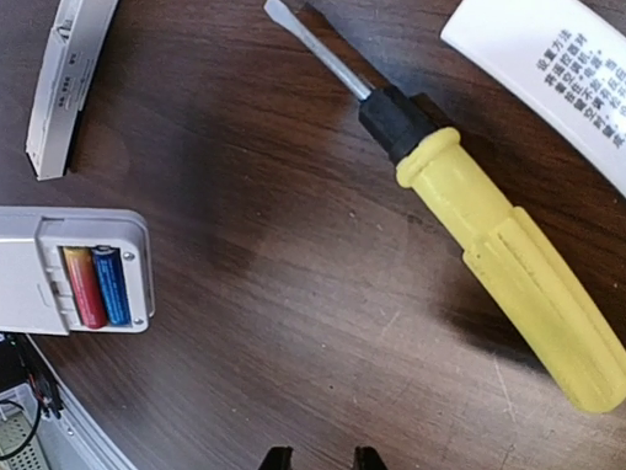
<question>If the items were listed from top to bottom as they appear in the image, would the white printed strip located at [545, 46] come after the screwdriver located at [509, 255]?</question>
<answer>No</answer>
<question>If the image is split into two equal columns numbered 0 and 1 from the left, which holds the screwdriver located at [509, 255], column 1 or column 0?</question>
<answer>Column 1</answer>
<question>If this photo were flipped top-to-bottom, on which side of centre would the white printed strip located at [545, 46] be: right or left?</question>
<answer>Right</answer>
